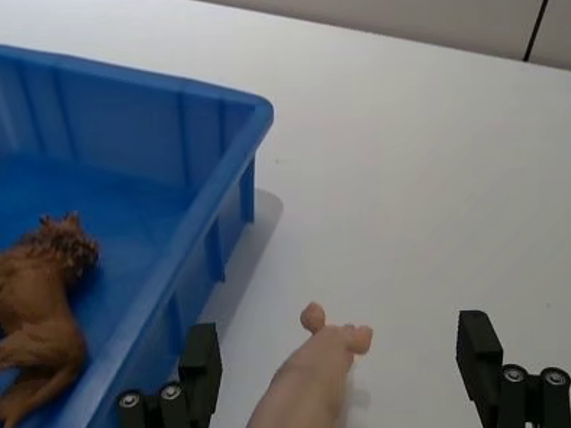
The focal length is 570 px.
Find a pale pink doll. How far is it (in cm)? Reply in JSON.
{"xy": [297, 383], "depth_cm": 20.6}
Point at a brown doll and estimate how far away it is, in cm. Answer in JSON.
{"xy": [21, 312], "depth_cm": 23.7}
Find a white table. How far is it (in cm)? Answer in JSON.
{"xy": [557, 216], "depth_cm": 36.4}
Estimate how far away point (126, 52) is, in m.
0.47
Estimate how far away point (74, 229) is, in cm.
27.5
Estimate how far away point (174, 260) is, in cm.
21.6
